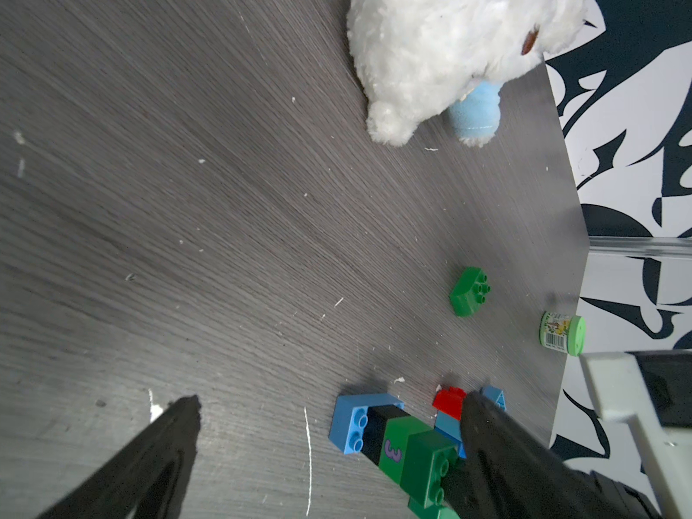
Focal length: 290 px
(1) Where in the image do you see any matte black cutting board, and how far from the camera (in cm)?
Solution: This photo doesn't show any matte black cutting board.
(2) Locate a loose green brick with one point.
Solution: 468,293
